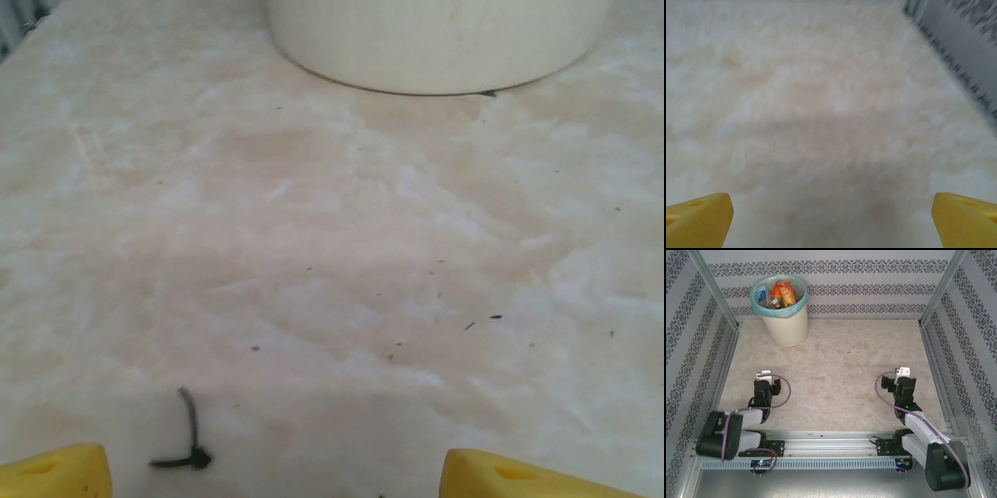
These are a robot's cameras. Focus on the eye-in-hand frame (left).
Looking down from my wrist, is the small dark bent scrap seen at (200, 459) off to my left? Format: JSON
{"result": true}

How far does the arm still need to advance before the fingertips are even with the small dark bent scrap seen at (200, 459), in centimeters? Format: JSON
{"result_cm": 4.6}

